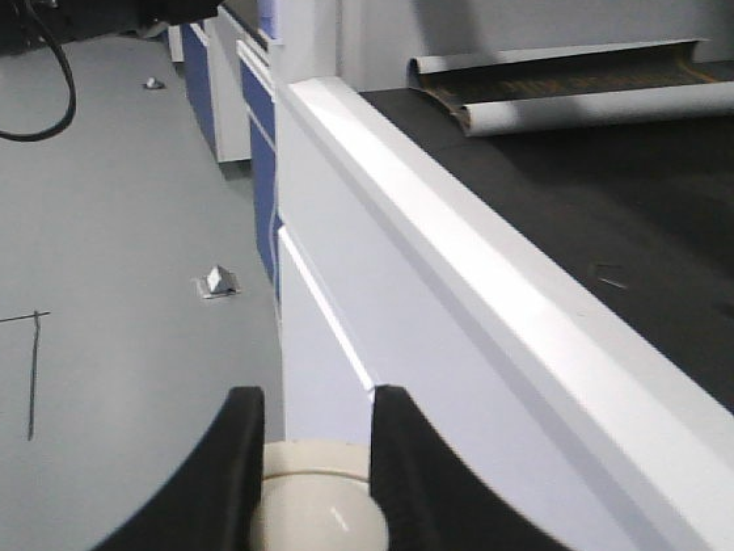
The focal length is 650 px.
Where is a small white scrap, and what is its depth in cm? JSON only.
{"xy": [216, 284], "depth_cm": 177.5}
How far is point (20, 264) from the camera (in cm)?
187.8
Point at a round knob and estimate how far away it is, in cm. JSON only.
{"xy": [317, 533], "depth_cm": 7.3}
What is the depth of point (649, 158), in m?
0.620
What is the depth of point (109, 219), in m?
2.136
